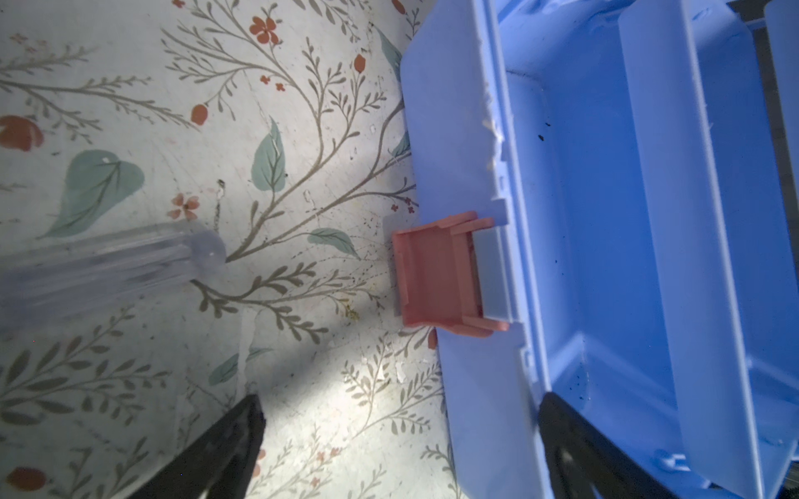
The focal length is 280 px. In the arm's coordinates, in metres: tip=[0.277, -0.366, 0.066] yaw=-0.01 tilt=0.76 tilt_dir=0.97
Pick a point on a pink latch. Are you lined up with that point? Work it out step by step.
Pink latch: pixel (434, 248)
Going straight down, the gripper lands at: (348, 374)
Gap right in the picture ≈ 0.023 m
Gap up in the picture ≈ 0.055 m
Picture right, in the arm's axes = (cos(yaw), sin(yaw)) = (cos(-0.01), sin(-0.01)) = (1.000, -0.010)
Picture up, in the arm's axes = (-sin(yaw), cos(yaw)) = (0.010, 1.000)
Move = gap right · picture right + gap up · picture up = 0.023 · (1.000, -0.010) + 0.055 · (0.010, 1.000) = (0.024, 0.055) m
Target = tip + move = (0.277, -0.366) + (0.024, 0.055) = (0.301, -0.311) m
Distance to move = √(0.024² + 0.055²) = 0.060 m
Lined up (within 0.02 m)? 0.060 ≥ 0.02, so no
